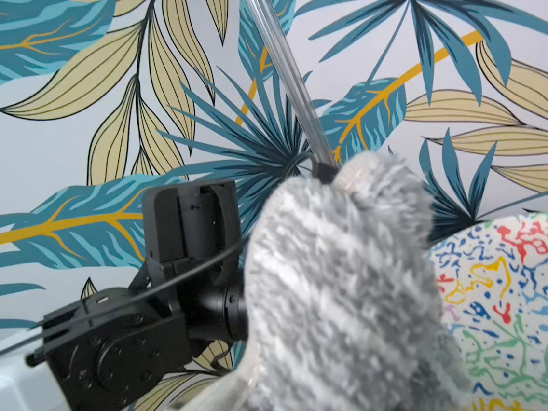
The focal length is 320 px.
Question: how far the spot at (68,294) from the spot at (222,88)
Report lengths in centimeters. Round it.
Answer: ~41 cm

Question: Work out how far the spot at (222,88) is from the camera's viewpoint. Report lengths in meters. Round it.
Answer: ~0.66 m

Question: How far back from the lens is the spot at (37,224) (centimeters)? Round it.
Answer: ~50 cm

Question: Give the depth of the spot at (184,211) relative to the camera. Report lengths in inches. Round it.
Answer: ~10 in

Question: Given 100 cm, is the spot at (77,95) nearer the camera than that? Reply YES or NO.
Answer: YES

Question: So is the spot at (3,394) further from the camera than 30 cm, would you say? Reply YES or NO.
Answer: NO

